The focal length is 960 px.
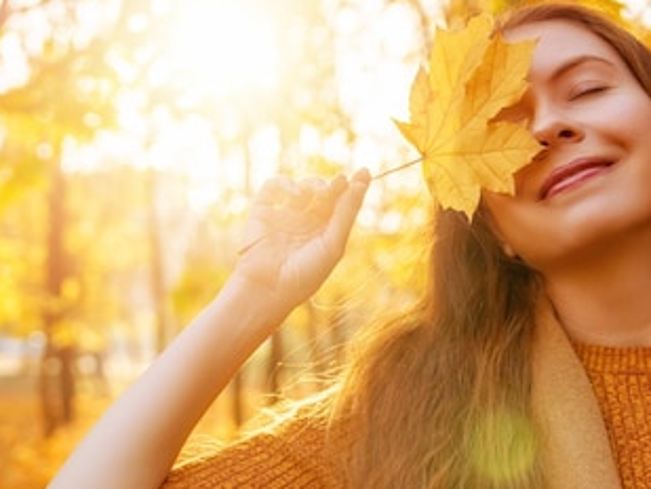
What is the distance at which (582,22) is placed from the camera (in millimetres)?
1740

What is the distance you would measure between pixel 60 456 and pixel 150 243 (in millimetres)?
5330

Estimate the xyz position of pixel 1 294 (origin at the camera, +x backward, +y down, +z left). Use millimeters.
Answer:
(-6415, 324, 2139)

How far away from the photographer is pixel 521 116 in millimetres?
1597

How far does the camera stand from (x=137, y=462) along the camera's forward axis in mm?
1335

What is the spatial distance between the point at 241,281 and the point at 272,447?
0.27 meters

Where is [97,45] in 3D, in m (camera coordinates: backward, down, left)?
(-3.87, -0.80, 0.92)

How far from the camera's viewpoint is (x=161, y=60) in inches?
147

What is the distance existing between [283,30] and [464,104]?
7.77 ft

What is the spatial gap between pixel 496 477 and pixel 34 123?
3.08m

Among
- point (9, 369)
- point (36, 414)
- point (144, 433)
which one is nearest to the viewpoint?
point (144, 433)

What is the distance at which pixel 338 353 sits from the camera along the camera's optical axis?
225 cm

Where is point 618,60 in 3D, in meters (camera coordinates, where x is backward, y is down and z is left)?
(-1.71, -0.33, -0.53)

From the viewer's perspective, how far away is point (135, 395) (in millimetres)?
1358

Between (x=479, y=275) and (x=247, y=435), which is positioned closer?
(x=247, y=435)

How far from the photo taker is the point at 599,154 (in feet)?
5.02

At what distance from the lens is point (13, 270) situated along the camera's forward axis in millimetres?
6826

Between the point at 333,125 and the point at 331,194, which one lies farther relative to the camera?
the point at 333,125

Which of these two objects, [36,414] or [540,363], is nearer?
[540,363]

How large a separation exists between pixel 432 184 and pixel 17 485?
512 inches

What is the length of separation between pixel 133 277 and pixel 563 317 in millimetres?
33606

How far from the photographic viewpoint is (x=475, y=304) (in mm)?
1808

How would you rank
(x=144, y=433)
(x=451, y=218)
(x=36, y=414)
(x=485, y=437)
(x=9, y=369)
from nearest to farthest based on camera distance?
(x=144, y=433) < (x=485, y=437) < (x=451, y=218) < (x=36, y=414) < (x=9, y=369)
